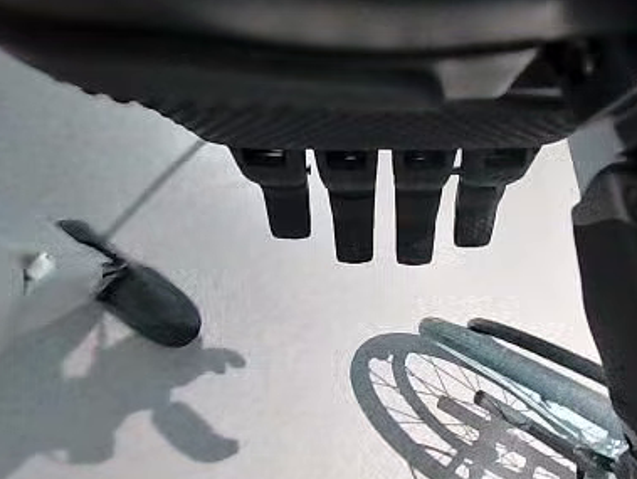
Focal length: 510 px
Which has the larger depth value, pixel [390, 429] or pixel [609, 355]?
I think pixel [390, 429].
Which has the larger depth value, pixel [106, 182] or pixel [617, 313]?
I think pixel [106, 182].
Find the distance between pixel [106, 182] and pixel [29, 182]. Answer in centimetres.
It comes to 7.4 centimeters.
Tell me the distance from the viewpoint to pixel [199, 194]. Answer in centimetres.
About 63.0 centimeters.
